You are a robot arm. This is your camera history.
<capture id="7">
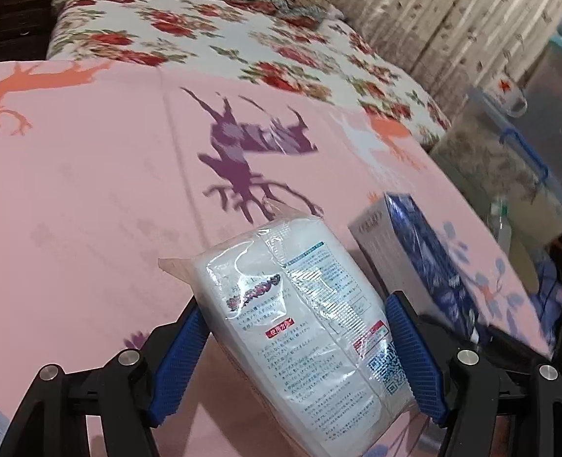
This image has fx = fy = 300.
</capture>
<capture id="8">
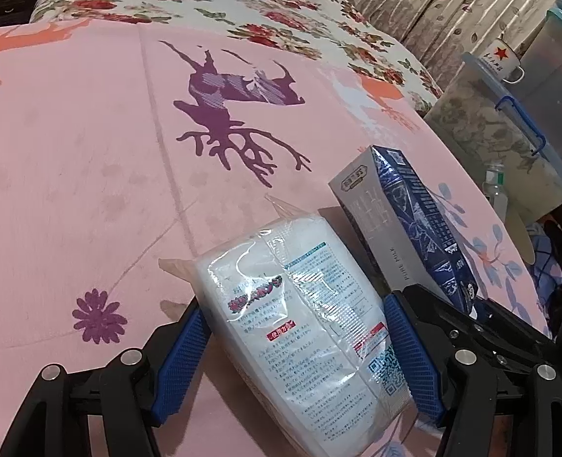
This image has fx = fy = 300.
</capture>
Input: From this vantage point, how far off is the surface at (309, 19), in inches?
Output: 36.2 inches
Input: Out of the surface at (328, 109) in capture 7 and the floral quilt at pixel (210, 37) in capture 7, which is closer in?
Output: the surface at (328, 109) in capture 7
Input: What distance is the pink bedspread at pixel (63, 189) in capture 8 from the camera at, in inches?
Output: 5.5 inches
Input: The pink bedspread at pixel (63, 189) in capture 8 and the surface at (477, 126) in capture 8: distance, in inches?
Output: 31.0 inches
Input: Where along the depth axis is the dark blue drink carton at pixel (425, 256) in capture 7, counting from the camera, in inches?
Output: 7.5 inches
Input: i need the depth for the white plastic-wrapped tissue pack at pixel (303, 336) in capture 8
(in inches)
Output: 3.9 inches
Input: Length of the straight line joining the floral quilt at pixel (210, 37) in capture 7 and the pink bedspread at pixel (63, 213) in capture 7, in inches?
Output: 29.4 inches
